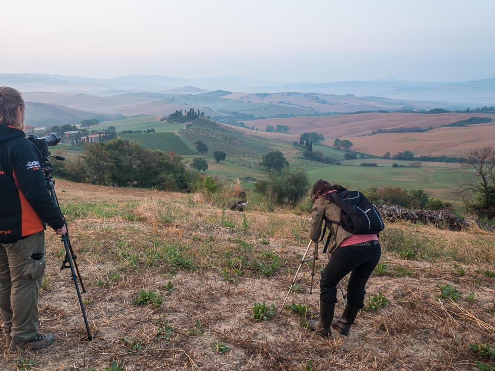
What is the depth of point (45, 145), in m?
3.532
